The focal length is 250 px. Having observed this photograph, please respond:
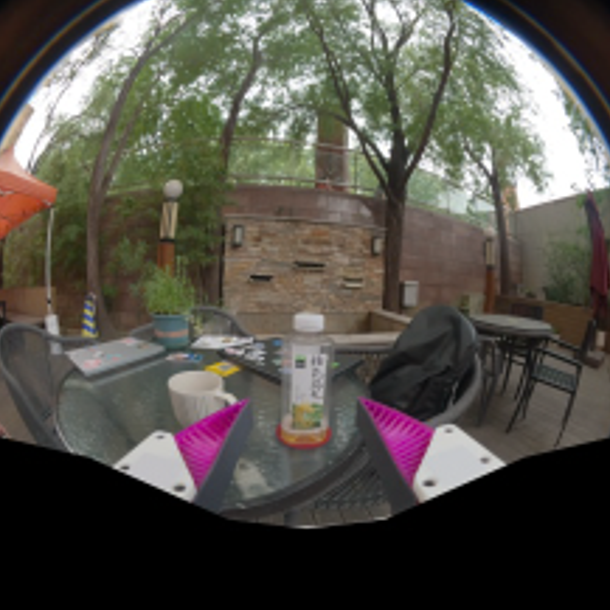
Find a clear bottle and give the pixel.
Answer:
(305, 380)

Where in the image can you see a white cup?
(195, 392)

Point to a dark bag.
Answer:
(431,366)

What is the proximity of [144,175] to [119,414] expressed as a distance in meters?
3.412

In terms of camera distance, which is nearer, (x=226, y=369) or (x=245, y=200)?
(x=226, y=369)

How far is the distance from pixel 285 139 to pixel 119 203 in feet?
8.657

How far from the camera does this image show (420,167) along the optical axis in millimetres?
3475

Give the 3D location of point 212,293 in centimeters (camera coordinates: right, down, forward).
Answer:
(-128.7, -15.6, 324.0)

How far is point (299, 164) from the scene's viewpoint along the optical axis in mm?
3341

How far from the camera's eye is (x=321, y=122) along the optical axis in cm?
326.0

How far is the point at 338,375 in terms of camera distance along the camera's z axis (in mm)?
564

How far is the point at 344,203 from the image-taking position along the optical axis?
11.844ft

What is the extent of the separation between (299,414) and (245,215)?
3.438 meters

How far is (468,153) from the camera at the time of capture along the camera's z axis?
10.787 feet

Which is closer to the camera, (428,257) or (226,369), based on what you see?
(226,369)

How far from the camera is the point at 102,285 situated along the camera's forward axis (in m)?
2.521

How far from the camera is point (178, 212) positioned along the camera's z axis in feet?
8.560

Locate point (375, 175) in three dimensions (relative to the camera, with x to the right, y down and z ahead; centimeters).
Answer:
(116.3, -215.2, 356.1)

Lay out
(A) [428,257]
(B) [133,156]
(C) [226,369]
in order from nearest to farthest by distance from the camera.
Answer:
1. (C) [226,369]
2. (B) [133,156]
3. (A) [428,257]

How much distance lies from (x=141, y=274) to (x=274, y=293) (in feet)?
6.120
